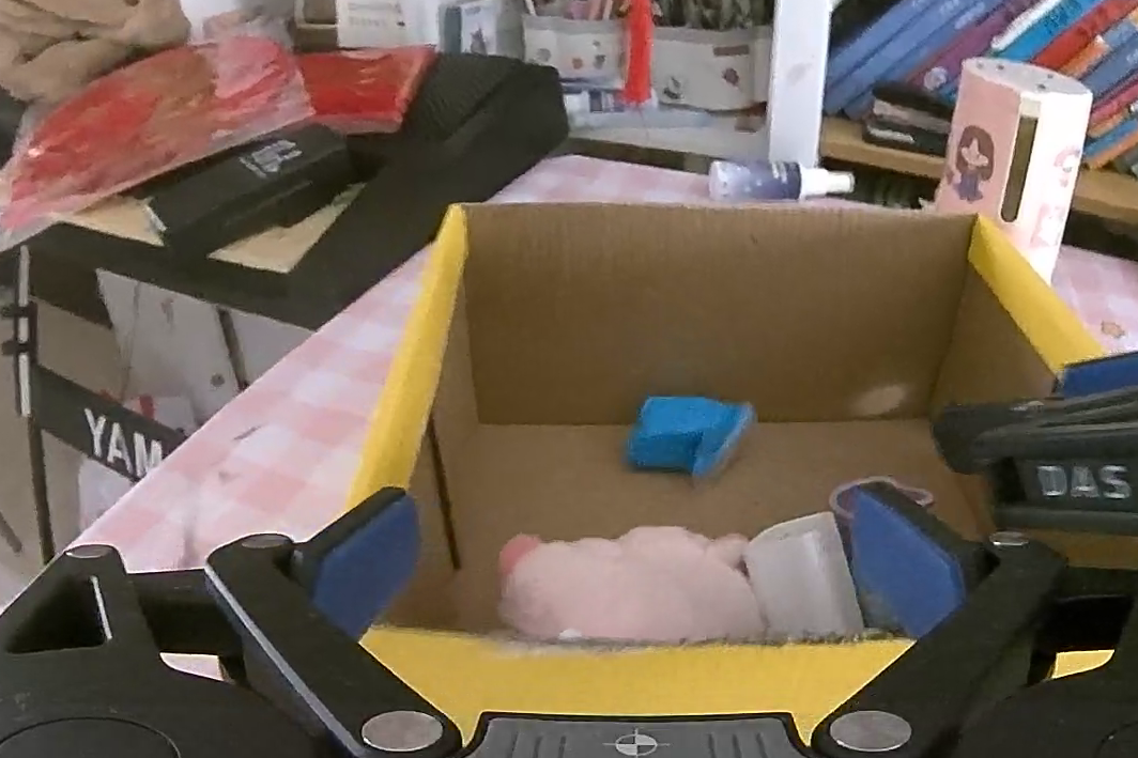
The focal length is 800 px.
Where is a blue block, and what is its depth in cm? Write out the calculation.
Position in the image: (686, 434)
Edges: (630, 429), (739, 441)
Span in pixels = sqrt((739 - 630)^2 + (441 - 429)^2) = 110 px
Real span ≈ 4.9 cm
Distance from the camera = focal length * real span / span in pixels = 800 * 4.9 / 110 = 35.6 cm
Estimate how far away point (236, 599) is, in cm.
7.8
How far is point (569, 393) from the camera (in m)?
0.380
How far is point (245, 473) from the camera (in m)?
0.346
